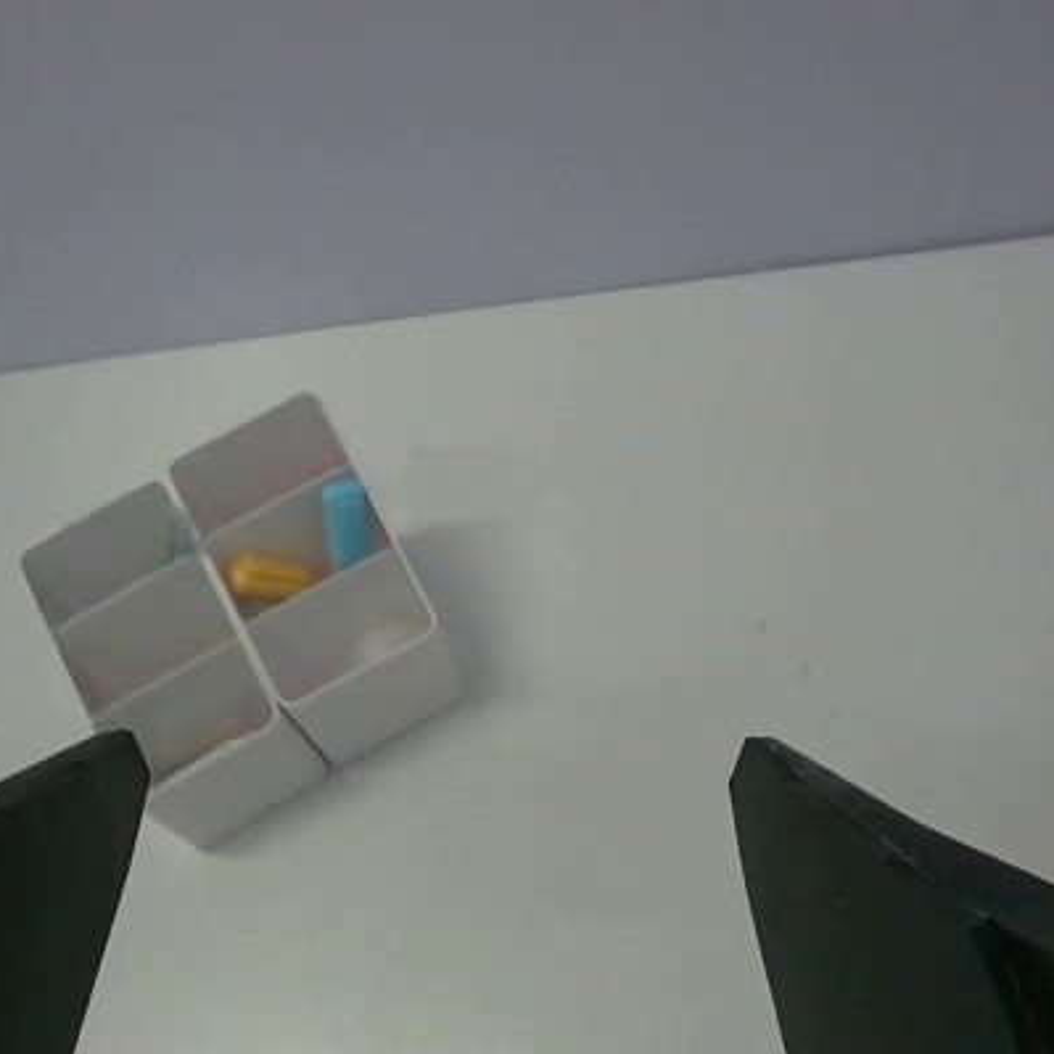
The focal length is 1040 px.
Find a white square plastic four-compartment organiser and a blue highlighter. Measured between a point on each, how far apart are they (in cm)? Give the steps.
White square plastic four-compartment organiser: pixel (246, 698), depth ≈ 58.0 cm
Blue highlighter: pixel (347, 513), depth ≈ 55.2 cm
Gap in the image plane ≈ 11.7 cm
Depth gap = 58.0 − 55.2 = 2.8 cm
Total distance = √(gap in the image plane² + depth gap²) = √(11.7² + 2.8²) = 12.0 cm
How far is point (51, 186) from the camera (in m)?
0.753
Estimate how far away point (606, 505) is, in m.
0.644
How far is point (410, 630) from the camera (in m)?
0.594
